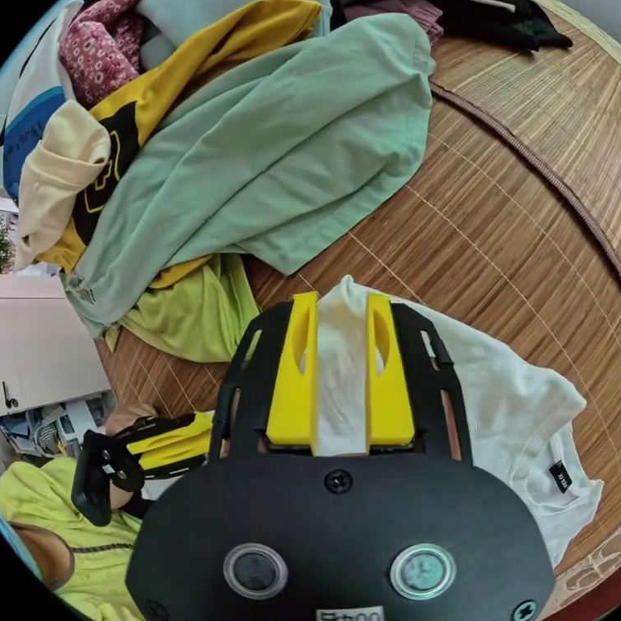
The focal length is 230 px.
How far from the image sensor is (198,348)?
255 mm

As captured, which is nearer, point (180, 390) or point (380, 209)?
point (380, 209)

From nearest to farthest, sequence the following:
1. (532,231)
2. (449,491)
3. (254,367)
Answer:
(449,491), (254,367), (532,231)

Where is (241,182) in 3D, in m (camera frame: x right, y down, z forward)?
(-0.059, -0.104, 0.170)

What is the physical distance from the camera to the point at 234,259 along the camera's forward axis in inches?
9.61

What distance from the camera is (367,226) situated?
7.76 inches

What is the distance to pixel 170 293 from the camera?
0.225 metres

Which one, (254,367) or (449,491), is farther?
(254,367)

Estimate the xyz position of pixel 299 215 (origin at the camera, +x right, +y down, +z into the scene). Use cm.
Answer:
(-1.1, -8.3, 19.3)

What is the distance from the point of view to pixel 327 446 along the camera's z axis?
0.687ft

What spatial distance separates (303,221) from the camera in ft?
0.667

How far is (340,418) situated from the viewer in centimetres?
20.5

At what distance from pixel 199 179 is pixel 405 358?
197mm

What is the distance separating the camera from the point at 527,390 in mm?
125

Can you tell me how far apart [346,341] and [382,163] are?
15.9 cm

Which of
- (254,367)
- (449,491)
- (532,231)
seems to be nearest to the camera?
(449,491)

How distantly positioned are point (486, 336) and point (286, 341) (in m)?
0.157

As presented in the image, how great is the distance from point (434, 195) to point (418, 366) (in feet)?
0.566

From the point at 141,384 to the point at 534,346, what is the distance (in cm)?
56.1

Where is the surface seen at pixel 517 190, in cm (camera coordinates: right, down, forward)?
(18.5, -11.1, 13.8)

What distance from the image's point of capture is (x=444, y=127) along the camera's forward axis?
6.27 inches

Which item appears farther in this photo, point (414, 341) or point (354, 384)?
point (354, 384)

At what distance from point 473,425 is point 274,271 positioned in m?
0.244
